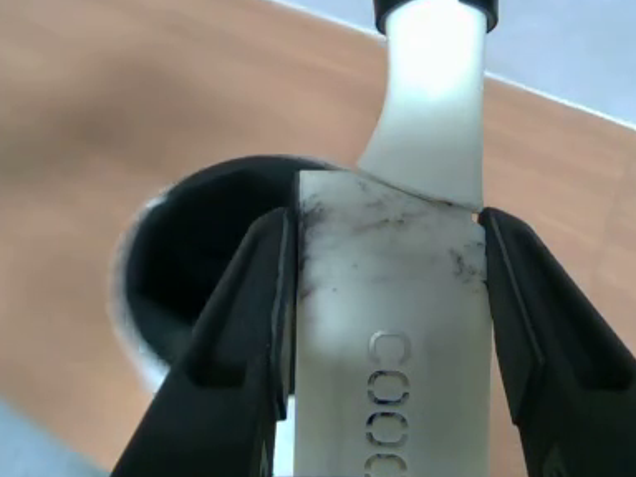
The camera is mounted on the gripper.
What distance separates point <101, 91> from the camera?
Somewhere near 0.701m.
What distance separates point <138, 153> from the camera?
Somewhere near 0.625m.
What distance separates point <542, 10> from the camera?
Somewhere near 0.566m.
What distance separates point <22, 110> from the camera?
Somewhere near 0.679m.
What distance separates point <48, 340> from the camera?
Somewhere near 0.471m.
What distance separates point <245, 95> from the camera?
Somewhere near 0.696m.
